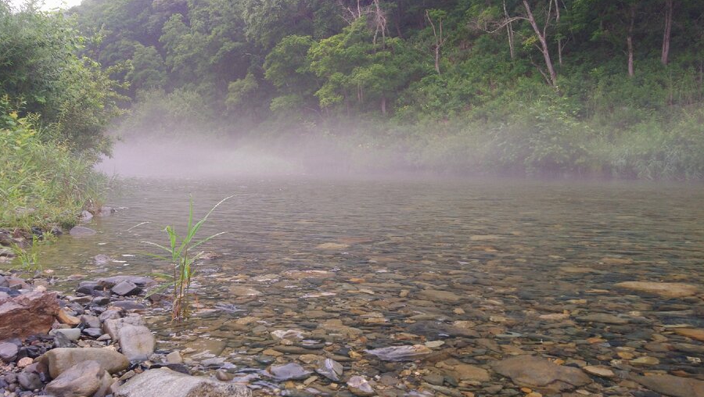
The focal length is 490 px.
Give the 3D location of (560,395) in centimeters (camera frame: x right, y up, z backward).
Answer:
(101, -97, -247)

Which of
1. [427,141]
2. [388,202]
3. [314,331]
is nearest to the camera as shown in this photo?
[314,331]

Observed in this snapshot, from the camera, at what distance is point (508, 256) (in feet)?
18.2

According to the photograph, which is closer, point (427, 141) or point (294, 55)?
point (427, 141)

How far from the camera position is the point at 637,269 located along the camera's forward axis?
4.95 meters

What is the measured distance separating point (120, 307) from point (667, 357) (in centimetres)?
367

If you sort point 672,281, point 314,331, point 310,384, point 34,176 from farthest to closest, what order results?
point 34,176 > point 672,281 > point 314,331 > point 310,384

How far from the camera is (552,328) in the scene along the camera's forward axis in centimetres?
337

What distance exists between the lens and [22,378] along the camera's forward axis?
2322mm

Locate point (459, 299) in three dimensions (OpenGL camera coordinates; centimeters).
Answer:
(86, -82, -402)

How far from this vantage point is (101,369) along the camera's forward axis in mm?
2433

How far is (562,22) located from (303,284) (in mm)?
25844

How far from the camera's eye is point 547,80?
2567 cm

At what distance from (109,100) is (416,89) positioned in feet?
62.5

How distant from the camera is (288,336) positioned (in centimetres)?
321

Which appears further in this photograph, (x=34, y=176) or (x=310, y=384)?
(x=34, y=176)

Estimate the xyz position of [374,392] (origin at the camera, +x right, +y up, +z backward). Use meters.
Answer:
(0.11, -0.99, -2.51)

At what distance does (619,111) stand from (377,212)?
1649 cm

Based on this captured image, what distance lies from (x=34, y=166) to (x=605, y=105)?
72.8 feet

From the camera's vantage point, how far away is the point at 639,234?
6857 mm

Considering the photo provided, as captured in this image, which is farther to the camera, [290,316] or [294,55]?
[294,55]

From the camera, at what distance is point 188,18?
2268 inches

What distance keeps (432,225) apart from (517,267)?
290 cm
